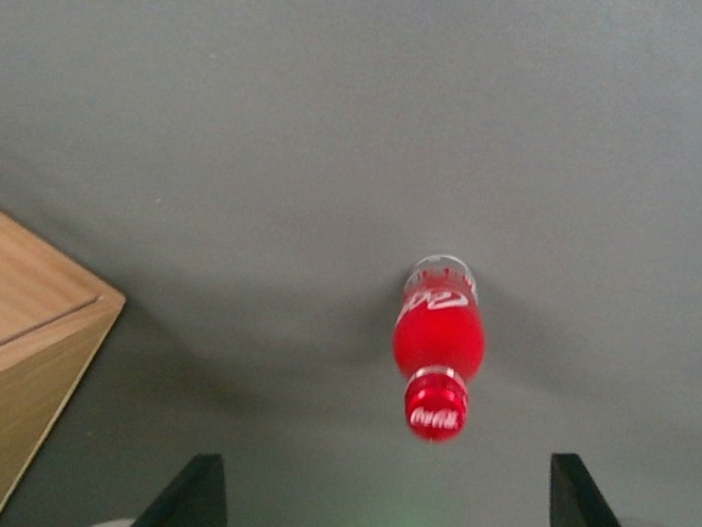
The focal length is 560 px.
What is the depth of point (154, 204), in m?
0.409
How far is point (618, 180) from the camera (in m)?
0.388
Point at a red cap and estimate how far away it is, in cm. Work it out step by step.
Position in the image: (435, 389)
Endpoints: (436, 366), (436, 440)
Size in the image = 440 − 366 = 74 px
True size ≈ 3.2 cm
Depth = focal length × true size / size in the image = 560 × 3.2 / 74 = 24.2 cm
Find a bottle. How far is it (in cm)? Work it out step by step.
Position in the image: (440, 338)
Endpoints: (394, 347), (484, 347)
Size in the image = 484 − 394 = 90 px
True size ≈ 4.9 cm
Depth = focal length × true size / size in the image = 560 × 4.9 / 90 = 30.5 cm
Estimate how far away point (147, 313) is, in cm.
43.4
